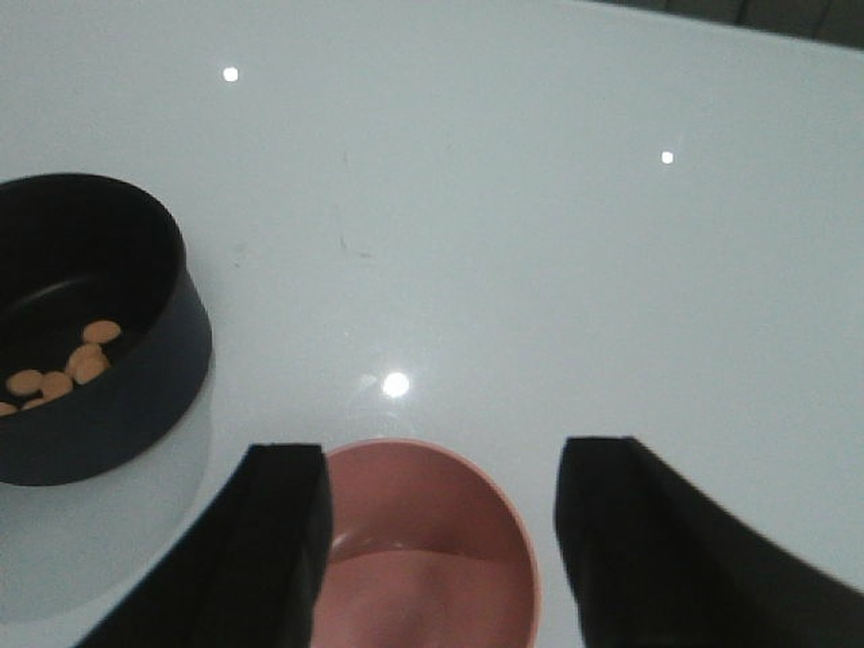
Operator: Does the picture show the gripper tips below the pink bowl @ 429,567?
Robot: no
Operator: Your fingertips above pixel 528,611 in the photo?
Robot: yes
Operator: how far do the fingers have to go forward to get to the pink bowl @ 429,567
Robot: ~6.8in
